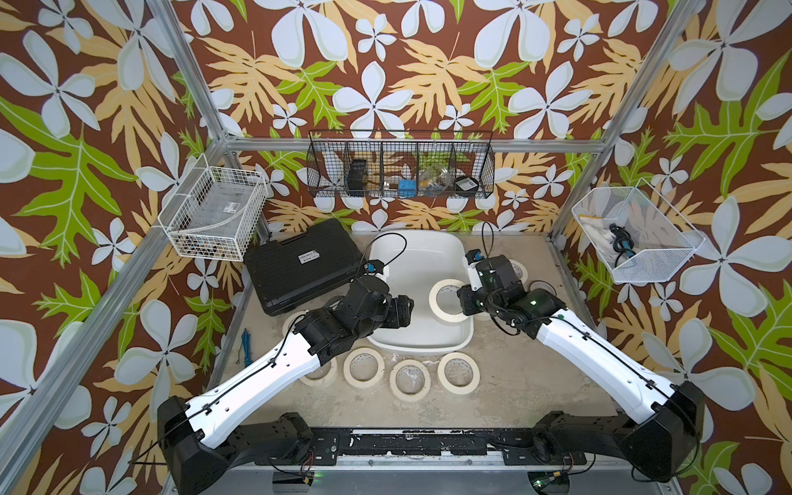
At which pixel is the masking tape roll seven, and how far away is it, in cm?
(374, 380), 83.1 cm
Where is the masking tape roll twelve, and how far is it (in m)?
(458, 373), 0.880 m
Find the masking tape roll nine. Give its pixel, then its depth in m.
(411, 398), 0.804 m
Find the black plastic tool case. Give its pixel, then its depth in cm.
(297, 269), 103.1 cm
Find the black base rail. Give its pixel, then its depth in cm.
(537, 445), 66.7 cm
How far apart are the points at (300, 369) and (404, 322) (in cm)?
25.2
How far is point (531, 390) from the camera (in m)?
0.849
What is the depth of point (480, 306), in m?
0.668
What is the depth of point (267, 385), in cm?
43.2
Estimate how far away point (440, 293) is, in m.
0.806
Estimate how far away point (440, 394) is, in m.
0.841
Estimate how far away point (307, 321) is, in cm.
50.5
